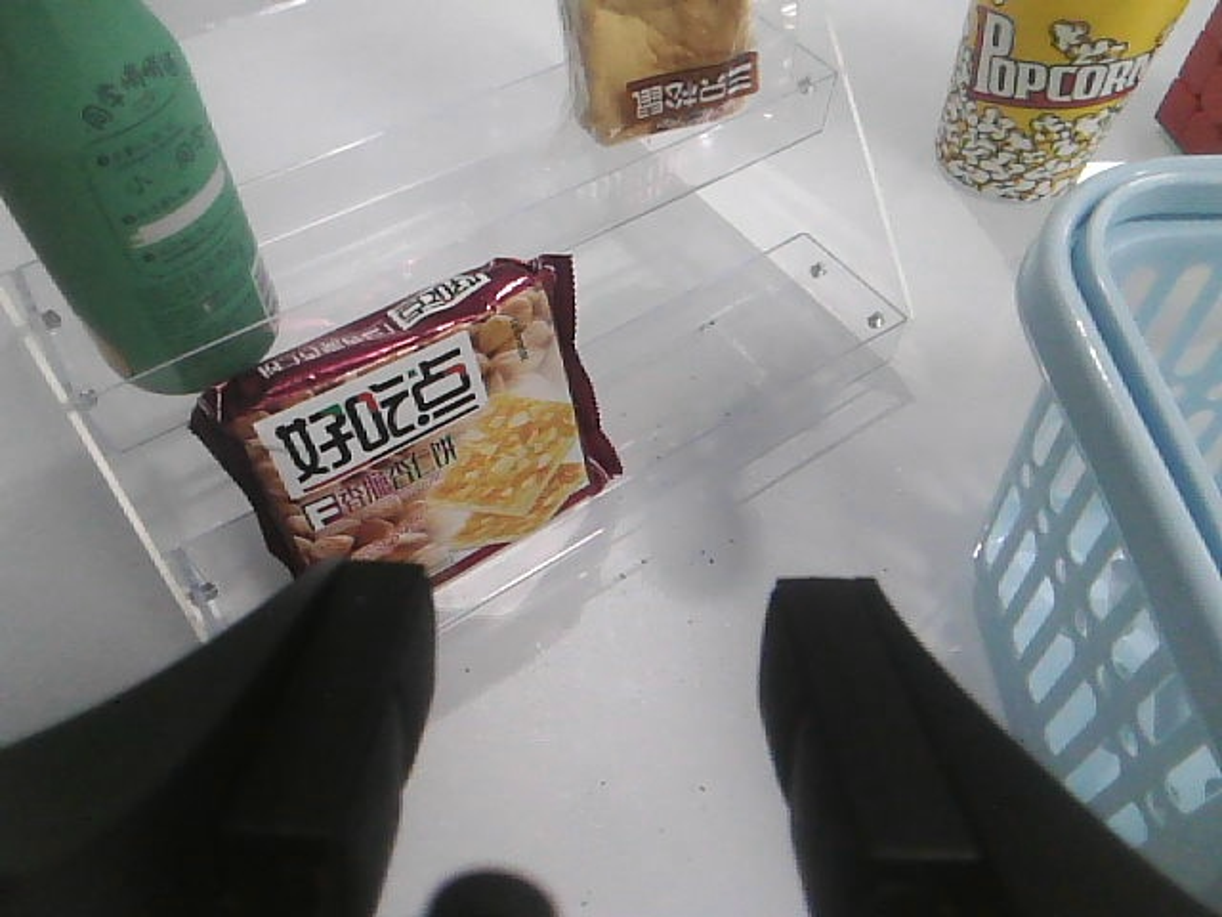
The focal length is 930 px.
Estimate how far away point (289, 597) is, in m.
0.102
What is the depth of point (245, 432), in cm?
31.1
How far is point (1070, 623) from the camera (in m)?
0.318
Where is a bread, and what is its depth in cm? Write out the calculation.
Position in the image: (659, 67)
Edge pixels: (570, 74), (755, 50)
Size in the image = sqrt((755 - 570)^2 + (74 - 50)^2) = 187 px
True size ≈ 8.2 cm
Depth = focal length * true size / size in the image = 930 * 8.2 / 187 = 40.8 cm
